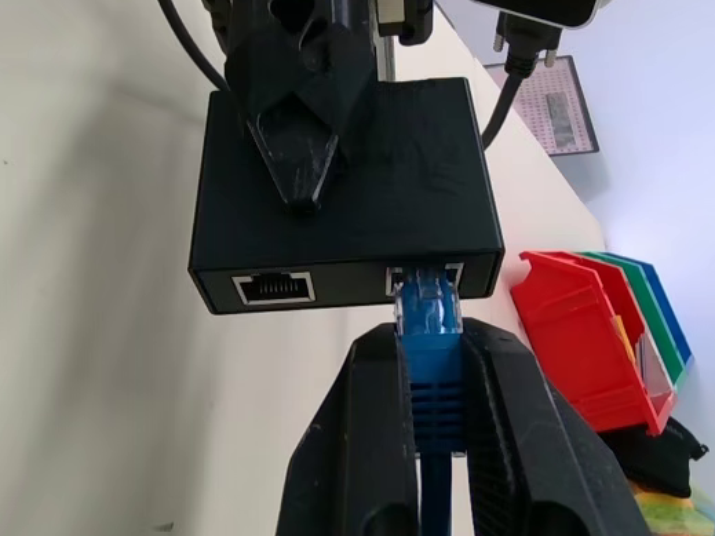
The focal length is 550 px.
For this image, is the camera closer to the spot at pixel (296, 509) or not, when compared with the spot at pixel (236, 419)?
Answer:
Yep
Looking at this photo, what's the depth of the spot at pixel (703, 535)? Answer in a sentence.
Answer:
From the lens, the spot at pixel (703, 535) is about 46.3 centimetres away.
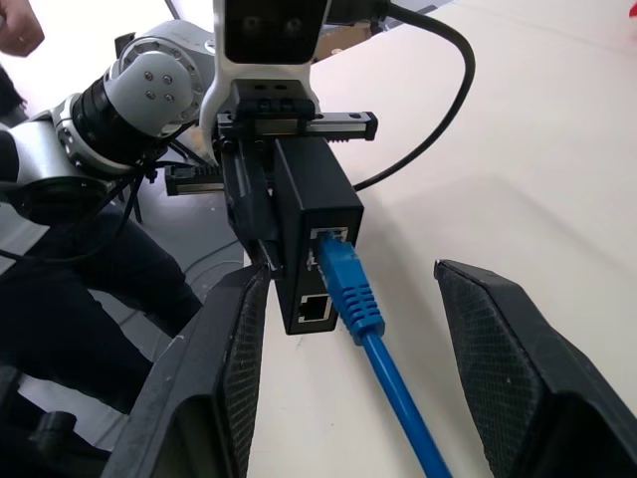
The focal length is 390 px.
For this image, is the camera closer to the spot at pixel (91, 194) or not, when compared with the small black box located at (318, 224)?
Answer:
Nope
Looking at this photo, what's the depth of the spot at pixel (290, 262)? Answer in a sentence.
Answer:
From the lens, the spot at pixel (290, 262) is about 13.1 centimetres away.
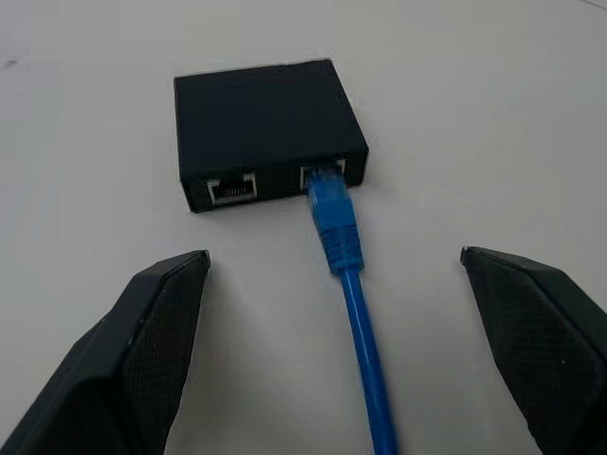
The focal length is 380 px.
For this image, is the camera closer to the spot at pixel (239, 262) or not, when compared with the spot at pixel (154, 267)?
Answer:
Nope
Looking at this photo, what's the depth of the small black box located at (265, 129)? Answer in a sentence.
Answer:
From the lens, the small black box located at (265, 129) is about 11.7 centimetres away.
